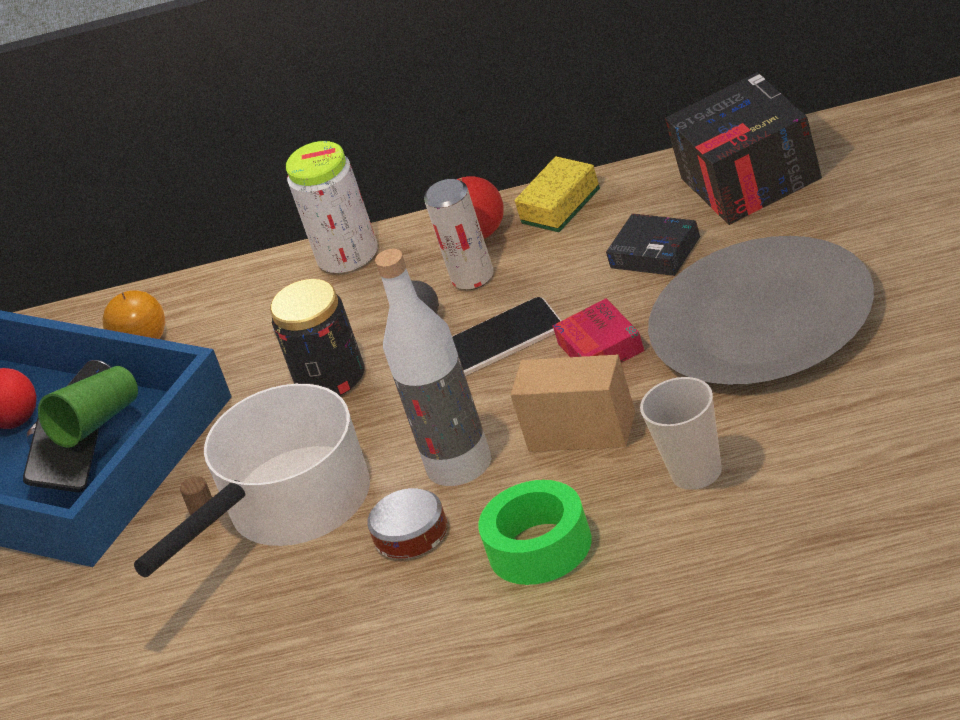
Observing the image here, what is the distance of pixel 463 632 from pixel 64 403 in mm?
638

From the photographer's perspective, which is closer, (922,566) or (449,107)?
(922,566)

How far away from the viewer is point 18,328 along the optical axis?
441.1 cm

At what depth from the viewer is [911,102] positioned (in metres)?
4.415

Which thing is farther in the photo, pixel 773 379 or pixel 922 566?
pixel 773 379

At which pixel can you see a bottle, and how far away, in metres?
(430, 381), 3.982 metres

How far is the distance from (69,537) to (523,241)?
2.245 feet

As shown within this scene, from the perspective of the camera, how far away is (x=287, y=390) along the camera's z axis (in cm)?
414.0

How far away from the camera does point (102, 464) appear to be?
426.4 cm

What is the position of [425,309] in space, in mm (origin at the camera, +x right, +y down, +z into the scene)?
(-59, -55, 3963)

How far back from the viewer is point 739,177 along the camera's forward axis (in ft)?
14.068

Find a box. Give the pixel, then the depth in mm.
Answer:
(653,244), 4282 mm

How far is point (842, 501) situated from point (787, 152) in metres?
0.569

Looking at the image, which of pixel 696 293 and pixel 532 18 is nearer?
pixel 696 293

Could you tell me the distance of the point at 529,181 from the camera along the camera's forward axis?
15.746ft

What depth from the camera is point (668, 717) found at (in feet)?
12.165

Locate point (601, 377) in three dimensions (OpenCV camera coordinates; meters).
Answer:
(0.134, 0.019, 4.019)

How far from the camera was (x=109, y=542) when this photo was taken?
4.146 meters

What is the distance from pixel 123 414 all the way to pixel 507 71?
731mm
